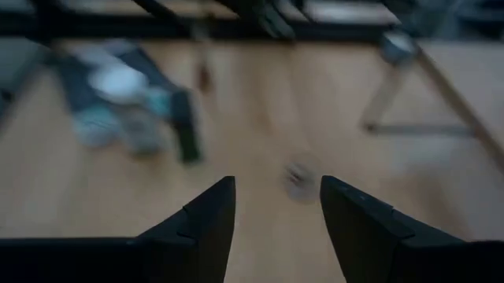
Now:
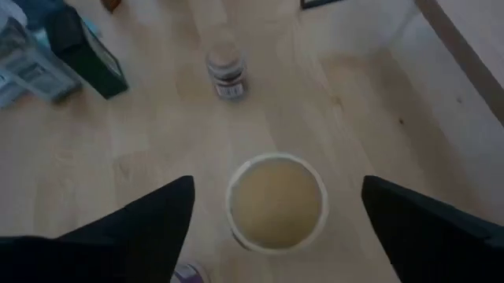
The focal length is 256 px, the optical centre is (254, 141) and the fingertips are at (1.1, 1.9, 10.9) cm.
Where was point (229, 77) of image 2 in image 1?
[300, 176]
